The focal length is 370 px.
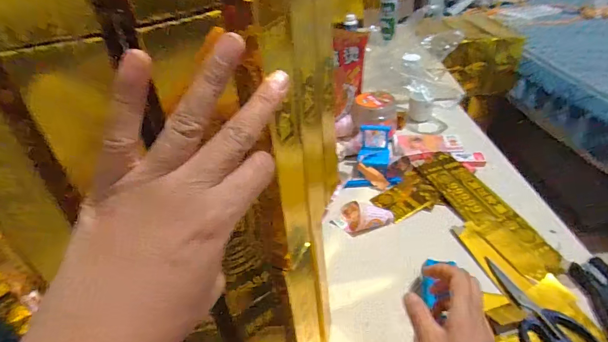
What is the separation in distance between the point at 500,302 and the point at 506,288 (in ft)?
0.110

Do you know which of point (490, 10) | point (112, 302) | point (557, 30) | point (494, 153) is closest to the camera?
point (112, 302)

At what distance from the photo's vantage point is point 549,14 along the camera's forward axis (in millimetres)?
1607

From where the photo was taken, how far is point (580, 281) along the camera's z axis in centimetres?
54.7

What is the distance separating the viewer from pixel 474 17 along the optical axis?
1.813 metres

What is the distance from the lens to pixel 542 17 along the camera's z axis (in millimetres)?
1604

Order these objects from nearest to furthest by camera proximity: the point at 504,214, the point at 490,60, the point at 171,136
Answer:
the point at 171,136, the point at 504,214, the point at 490,60

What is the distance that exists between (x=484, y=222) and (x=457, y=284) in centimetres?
30.8

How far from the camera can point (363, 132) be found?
0.819 m

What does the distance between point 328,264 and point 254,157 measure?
1.511ft

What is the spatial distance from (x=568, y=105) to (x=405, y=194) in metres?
0.844

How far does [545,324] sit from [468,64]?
3.293ft

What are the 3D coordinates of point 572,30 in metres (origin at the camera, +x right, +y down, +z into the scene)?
(1.163, -0.608, 1.596)

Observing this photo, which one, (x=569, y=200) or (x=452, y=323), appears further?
(x=569, y=200)

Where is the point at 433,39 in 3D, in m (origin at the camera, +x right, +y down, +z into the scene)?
(0.390, -0.396, 1.113)

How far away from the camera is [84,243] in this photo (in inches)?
6.99

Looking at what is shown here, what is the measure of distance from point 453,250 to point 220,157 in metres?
0.531

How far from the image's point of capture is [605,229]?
3.826 feet

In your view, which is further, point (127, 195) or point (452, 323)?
point (452, 323)

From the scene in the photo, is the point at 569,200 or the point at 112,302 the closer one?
the point at 112,302

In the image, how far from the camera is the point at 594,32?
1.575 meters

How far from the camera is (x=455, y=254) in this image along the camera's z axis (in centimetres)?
60.9

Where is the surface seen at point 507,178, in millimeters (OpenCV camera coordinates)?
(416, 15, 755)
